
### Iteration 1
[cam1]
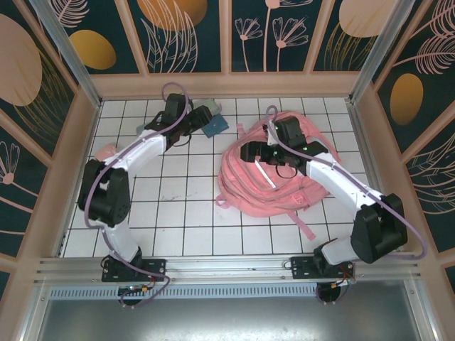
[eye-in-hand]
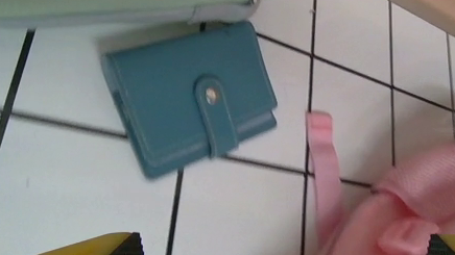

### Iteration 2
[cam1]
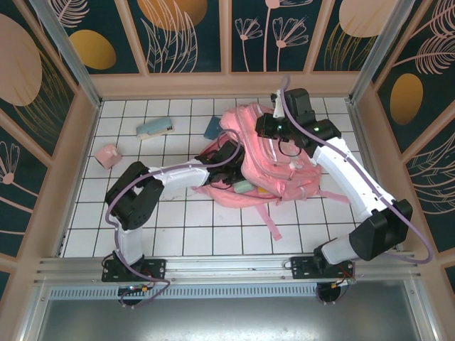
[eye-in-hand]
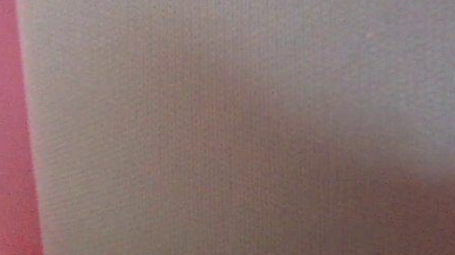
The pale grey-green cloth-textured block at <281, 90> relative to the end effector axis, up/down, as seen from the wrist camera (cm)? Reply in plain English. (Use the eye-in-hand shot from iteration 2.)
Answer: I'd say 5.2 centimetres up.
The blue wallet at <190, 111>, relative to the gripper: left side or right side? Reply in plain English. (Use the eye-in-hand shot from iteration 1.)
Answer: Left, that's it.
